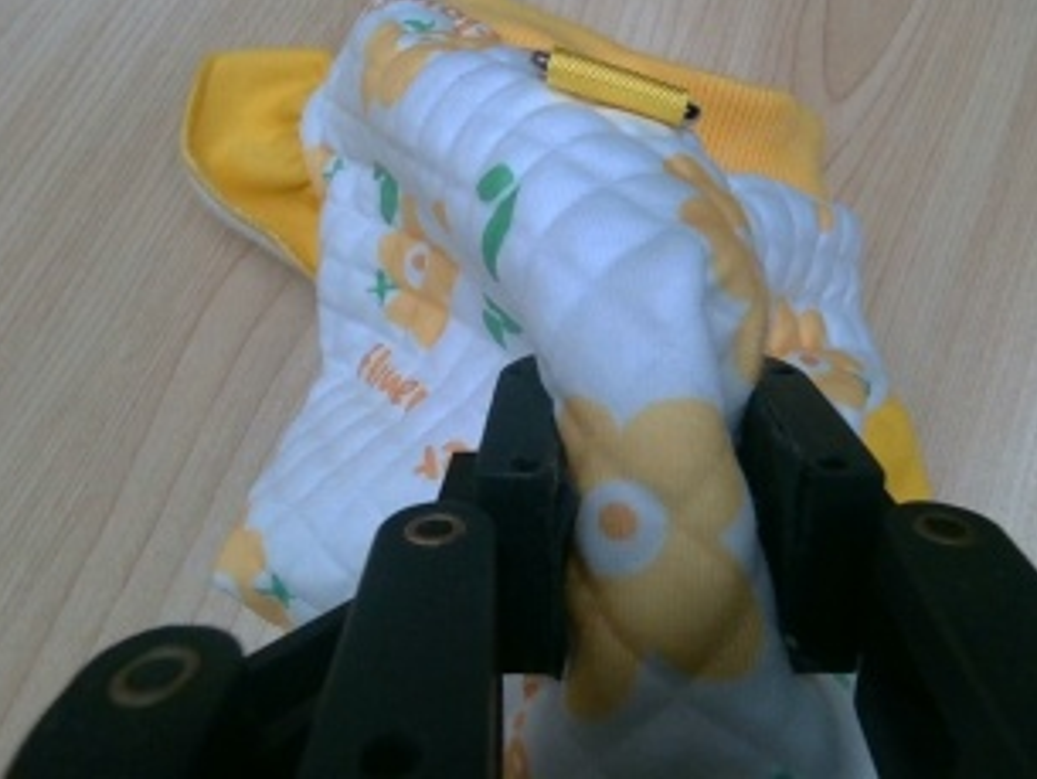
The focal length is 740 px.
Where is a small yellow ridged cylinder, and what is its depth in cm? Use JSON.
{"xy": [586, 76], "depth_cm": 11.4}
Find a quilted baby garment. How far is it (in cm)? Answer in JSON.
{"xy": [515, 222], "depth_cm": 9.7}
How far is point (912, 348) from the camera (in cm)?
18.8
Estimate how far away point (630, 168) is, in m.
0.10
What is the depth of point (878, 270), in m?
0.19
